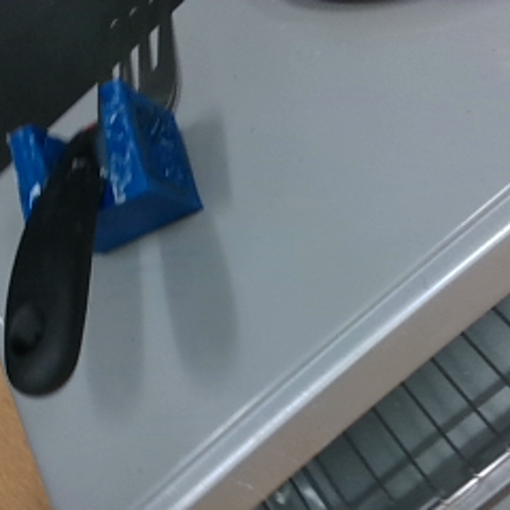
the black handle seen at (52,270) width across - 2.3 cm
